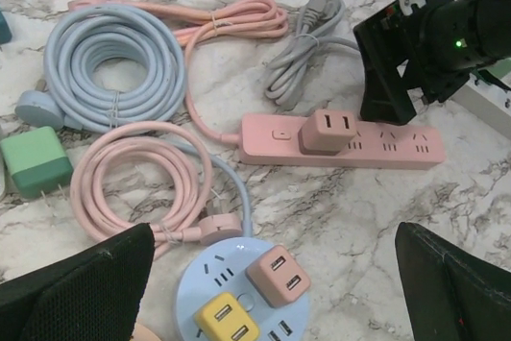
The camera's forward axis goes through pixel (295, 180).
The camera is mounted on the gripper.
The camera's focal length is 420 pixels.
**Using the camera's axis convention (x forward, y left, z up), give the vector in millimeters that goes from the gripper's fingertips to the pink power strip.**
(289, -103, 54)

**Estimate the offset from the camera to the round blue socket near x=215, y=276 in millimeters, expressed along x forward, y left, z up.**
(332, 63, -77)

